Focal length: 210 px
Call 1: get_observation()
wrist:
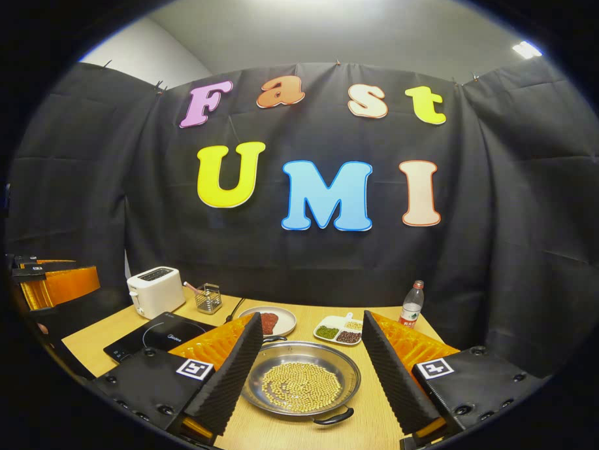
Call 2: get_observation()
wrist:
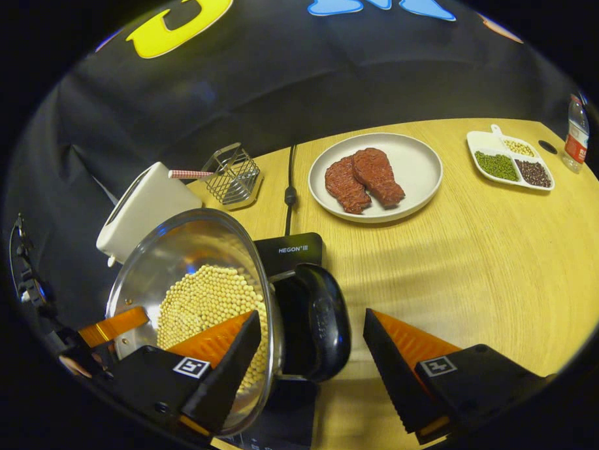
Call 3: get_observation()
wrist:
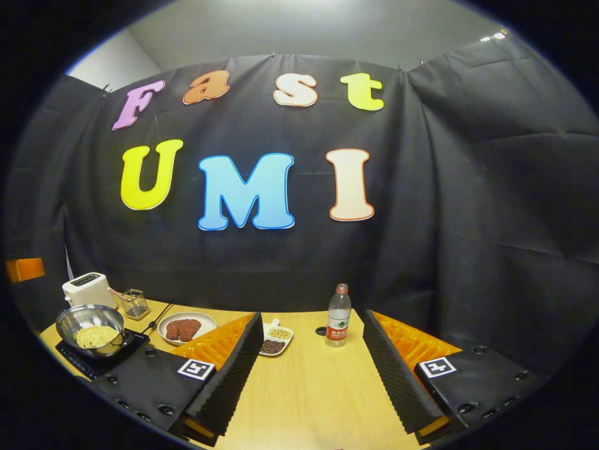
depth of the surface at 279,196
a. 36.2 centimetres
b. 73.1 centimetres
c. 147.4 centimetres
b
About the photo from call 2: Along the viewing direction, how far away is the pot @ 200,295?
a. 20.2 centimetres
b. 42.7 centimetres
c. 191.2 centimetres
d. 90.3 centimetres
a
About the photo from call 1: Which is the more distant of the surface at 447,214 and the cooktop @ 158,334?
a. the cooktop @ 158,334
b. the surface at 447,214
b
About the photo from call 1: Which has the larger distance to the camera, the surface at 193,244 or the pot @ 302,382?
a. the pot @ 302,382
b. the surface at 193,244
b
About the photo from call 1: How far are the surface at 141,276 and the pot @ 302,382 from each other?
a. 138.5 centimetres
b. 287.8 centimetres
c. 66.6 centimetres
c
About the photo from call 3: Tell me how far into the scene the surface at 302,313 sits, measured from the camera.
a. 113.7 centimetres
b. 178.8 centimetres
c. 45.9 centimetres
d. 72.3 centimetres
d
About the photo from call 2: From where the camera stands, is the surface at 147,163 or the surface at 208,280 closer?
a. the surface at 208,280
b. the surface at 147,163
a
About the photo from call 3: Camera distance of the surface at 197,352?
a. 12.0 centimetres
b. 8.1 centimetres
b
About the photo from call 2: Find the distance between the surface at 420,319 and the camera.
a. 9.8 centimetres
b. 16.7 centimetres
b
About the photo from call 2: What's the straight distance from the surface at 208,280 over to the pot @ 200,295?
2.1 centimetres
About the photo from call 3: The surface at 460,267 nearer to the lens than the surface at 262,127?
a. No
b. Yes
b
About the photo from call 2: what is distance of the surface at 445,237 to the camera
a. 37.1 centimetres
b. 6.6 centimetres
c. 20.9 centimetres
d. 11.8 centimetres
c
